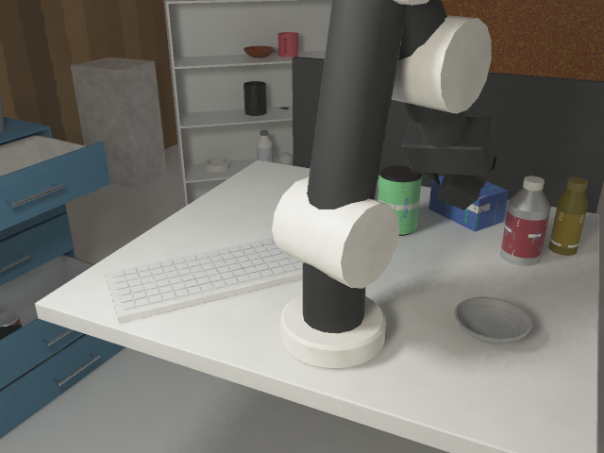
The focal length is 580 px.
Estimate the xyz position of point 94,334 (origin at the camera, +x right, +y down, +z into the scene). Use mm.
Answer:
(-293, 153, 828)

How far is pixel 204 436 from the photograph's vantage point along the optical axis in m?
1.632

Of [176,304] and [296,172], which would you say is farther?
[296,172]

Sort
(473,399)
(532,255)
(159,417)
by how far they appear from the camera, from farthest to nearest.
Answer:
(159,417)
(532,255)
(473,399)

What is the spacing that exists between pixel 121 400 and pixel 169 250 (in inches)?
37.53

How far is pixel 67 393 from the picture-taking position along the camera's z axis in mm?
1790

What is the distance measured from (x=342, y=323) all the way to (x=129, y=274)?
0.363 metres

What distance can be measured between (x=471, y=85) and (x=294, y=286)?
39.4 cm

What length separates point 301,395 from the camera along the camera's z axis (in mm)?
703

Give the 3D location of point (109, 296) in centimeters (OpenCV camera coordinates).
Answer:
(-28.8, 10.5, 87.2)

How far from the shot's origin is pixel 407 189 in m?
1.004

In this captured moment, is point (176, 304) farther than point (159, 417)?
No

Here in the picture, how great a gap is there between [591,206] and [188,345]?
1021mm

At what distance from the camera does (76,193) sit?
66.01 inches

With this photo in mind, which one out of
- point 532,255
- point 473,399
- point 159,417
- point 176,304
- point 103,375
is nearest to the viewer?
point 473,399

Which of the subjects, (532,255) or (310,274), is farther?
(532,255)

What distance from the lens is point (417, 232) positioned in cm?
106.0

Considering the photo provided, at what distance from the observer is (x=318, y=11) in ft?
7.334

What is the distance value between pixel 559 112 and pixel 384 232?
812 mm

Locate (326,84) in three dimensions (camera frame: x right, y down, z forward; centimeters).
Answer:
(2.6, -15.5, 63.9)

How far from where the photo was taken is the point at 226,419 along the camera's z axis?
5.543 feet

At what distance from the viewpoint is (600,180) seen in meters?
1.315

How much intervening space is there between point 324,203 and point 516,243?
16.71 inches
